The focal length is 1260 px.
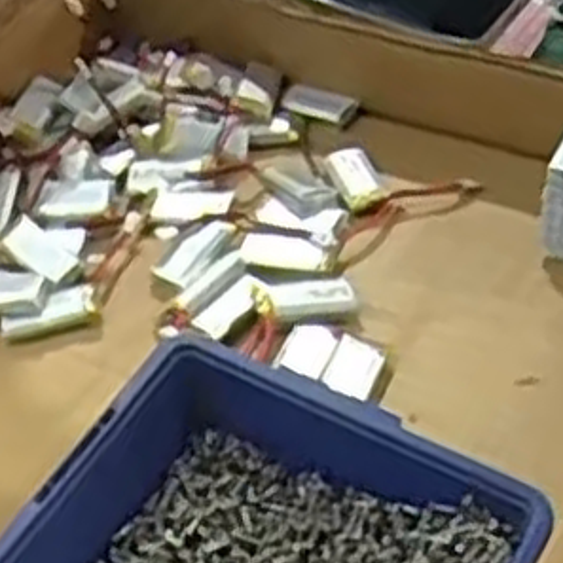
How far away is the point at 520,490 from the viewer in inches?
15.08

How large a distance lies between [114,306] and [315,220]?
3.69 inches

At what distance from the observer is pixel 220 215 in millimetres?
552

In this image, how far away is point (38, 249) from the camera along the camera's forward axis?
21.56 inches

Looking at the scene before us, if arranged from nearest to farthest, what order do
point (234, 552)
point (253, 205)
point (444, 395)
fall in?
point (234, 552) < point (444, 395) < point (253, 205)

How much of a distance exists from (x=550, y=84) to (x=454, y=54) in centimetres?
4.5

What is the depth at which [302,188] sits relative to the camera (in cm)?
55.6

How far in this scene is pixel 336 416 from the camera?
0.41 metres

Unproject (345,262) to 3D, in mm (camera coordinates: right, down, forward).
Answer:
(28, -8, 537)

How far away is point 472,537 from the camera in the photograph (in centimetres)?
38.3

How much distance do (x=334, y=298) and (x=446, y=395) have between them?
0.198ft

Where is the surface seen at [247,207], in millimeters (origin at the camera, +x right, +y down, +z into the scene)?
(-15, -33, 565)

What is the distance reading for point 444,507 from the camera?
0.40m

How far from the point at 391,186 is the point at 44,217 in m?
0.16

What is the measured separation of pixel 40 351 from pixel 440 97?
21.6 centimetres

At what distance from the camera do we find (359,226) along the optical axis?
21.54 inches

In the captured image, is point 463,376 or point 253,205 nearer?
point 463,376

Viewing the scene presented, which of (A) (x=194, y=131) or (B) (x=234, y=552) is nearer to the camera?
(B) (x=234, y=552)

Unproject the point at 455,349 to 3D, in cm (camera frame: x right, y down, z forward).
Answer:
(7.0, 2.7, 50.4)

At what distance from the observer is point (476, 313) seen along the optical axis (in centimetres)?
51.7

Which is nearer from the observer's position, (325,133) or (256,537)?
(256,537)

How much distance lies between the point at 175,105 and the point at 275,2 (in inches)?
2.71

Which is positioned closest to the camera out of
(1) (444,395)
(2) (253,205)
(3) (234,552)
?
(3) (234,552)
